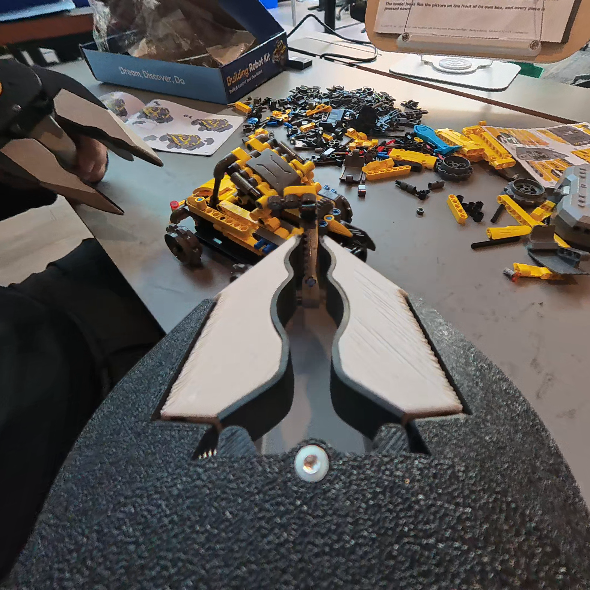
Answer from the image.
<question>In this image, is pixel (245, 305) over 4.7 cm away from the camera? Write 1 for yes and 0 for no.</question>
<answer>1</answer>
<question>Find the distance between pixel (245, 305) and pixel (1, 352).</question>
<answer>~25.4 cm</answer>
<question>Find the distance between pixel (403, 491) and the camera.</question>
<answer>That's 5.0 cm.</answer>
